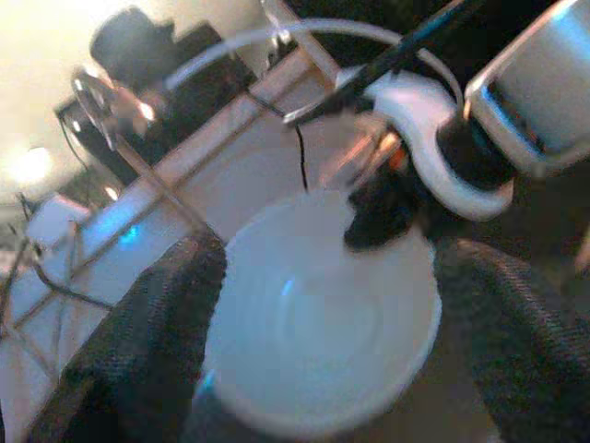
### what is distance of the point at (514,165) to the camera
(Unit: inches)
6.8 in.

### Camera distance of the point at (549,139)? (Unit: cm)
15.7 cm.

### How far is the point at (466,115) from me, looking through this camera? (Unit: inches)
7.1 in.

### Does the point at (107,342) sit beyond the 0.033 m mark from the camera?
Yep.

